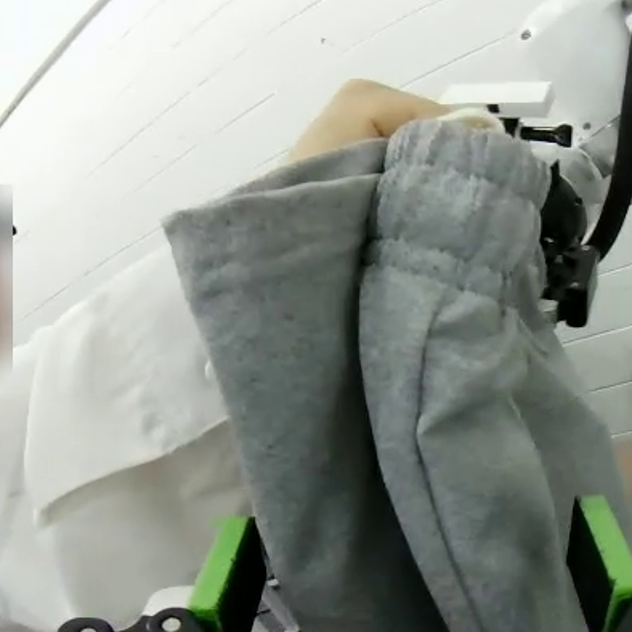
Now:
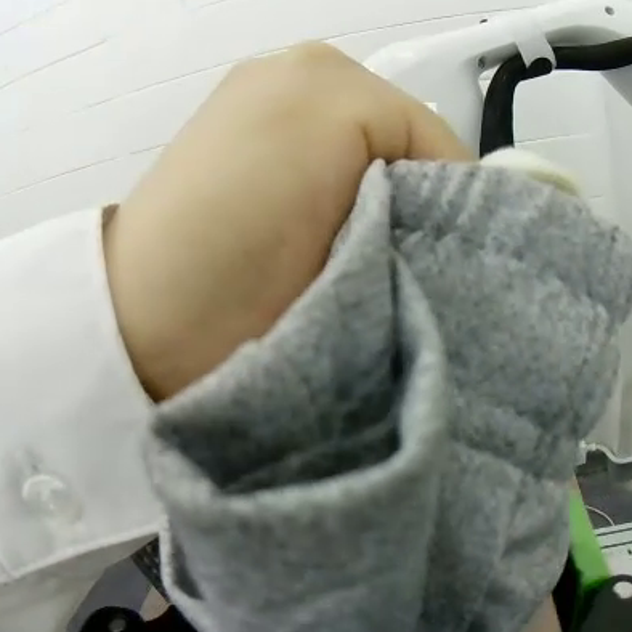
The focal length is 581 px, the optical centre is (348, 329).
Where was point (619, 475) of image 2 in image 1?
out of view
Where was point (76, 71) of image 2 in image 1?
[247, 128]
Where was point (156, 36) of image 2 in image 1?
[314, 82]
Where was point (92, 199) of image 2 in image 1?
hidden
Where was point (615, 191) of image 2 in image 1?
out of view
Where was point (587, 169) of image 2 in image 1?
out of view
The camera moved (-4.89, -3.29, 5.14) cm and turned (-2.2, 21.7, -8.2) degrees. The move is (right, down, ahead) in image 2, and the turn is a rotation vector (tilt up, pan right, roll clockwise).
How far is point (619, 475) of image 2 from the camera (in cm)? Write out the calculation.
Match in image 1: out of view, so can't triangulate
Depth by eye ≈ 172.8 cm
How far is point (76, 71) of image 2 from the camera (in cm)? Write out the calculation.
Match in image 1: (247, 128)
Lens distortion: too large to triangulate
Depth by eye ≈ 158.8 cm
